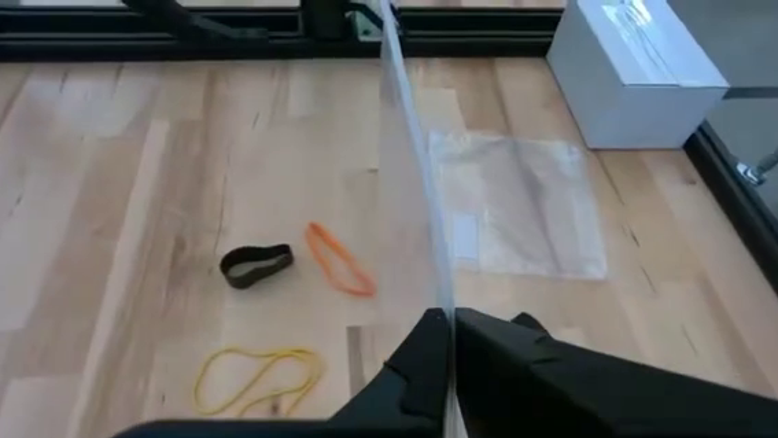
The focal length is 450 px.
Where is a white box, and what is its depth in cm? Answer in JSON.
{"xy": [642, 84], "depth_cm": 39.0}
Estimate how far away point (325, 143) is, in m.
0.43
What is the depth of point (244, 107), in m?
0.45
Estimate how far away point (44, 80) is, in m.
0.46
